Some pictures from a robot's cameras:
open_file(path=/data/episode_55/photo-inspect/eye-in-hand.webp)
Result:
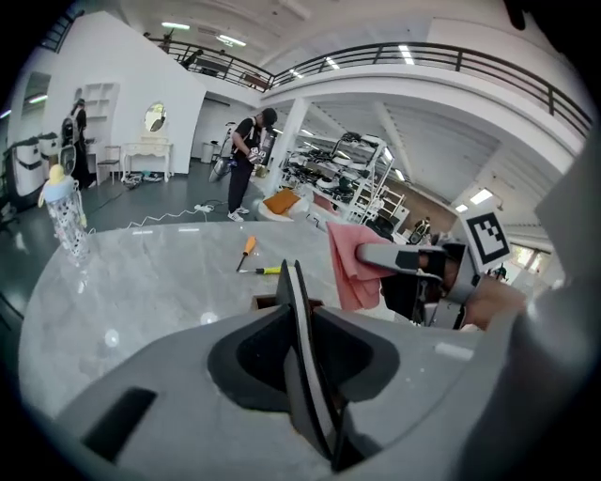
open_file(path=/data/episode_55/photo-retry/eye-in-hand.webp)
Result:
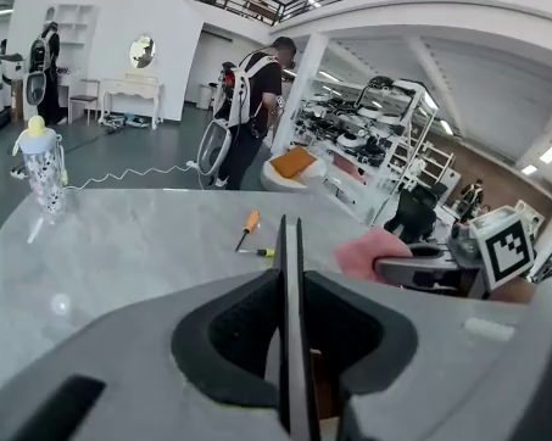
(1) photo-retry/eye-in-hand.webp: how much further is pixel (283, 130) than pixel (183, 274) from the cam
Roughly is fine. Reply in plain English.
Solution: About 9 feet.
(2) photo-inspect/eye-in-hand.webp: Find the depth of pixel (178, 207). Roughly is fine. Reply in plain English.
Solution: Its depth is about 5 feet.
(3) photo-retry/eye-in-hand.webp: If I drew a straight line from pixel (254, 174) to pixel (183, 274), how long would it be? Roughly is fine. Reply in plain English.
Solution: Around 8 feet.
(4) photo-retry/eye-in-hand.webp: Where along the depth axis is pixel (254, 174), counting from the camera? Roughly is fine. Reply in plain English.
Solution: Its depth is about 8 feet.
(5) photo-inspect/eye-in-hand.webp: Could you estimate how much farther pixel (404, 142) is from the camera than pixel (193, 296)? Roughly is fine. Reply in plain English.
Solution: Roughly 8 feet farther from the camera.
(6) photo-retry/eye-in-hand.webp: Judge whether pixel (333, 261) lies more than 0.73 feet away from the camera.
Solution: Yes.
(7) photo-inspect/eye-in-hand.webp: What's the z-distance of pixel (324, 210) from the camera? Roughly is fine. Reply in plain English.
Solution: Depth: 9 feet.
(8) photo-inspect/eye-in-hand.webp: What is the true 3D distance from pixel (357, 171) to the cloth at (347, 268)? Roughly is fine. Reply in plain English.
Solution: Estimated: 6 feet.
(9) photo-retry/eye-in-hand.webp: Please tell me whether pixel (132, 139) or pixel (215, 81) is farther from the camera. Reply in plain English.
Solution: That would be pixel (215, 81).
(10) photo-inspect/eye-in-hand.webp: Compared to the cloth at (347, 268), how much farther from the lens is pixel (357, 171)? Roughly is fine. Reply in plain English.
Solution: The gap is 5 feet.
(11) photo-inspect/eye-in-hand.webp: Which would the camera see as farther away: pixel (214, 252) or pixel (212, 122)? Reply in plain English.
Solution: Pixel (212, 122) is the more distant one.
